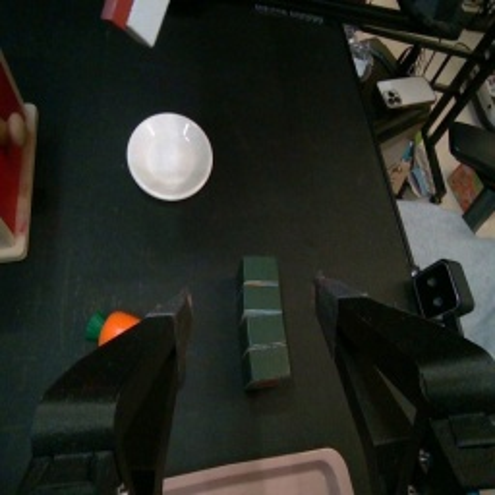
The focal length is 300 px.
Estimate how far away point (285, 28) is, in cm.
49.4
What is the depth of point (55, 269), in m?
0.294
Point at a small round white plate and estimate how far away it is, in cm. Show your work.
Position in the image: (169, 155)
Edge pixels: (128, 157), (211, 157)
Span in the image = 211 - 128 = 83 px
Actual span ≈ 9.5 cm
Distance from the camera = focal length * actual span / span in the image = 300 * 9.5 / 83 = 34.3 cm
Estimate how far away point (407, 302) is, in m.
0.360
